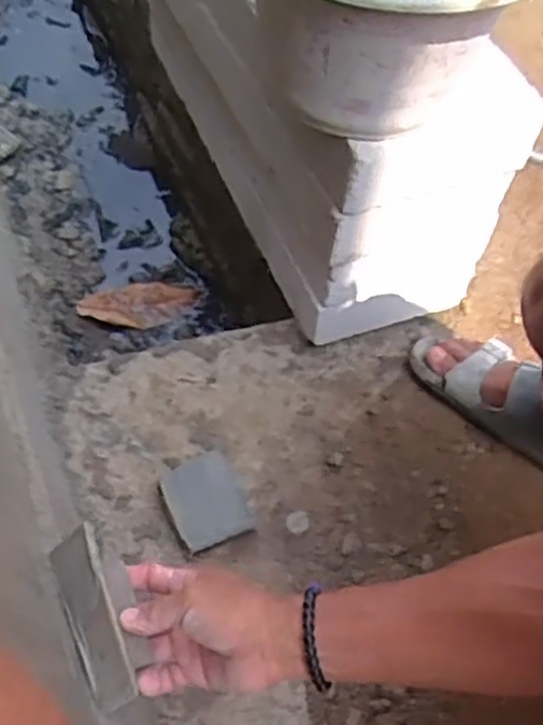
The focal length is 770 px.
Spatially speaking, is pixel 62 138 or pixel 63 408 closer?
pixel 63 408

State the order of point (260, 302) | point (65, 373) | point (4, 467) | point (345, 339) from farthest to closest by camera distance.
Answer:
point (260, 302)
point (345, 339)
point (65, 373)
point (4, 467)

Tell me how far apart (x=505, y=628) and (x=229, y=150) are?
25.92 inches

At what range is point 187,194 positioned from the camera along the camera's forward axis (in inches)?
52.83

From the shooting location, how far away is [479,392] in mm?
831

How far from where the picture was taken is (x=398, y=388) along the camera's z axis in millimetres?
850

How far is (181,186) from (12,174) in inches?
13.03

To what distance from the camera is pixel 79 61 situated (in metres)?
1.55

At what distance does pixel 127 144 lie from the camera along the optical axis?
1.46 m

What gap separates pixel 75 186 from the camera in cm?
143.9

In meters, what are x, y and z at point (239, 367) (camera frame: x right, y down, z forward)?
(-0.035, 0.005, 0.831)

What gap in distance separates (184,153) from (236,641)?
93.8 centimetres

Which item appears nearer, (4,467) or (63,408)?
(4,467)

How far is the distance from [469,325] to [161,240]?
0.65 m

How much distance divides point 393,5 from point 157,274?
93.3 cm

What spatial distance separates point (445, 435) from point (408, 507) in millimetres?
103

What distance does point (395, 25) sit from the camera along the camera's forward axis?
0.51 metres

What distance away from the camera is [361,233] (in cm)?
71.5

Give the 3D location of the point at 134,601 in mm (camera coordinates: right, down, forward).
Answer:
(-96, 169, 541)

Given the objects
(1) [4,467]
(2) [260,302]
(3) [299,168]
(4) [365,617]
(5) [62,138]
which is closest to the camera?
(4) [365,617]

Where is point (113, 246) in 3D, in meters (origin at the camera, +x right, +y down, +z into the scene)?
(-0.286, -0.208, 1.399)

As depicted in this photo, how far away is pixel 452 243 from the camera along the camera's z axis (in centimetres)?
80.5

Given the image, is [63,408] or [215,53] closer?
[63,408]
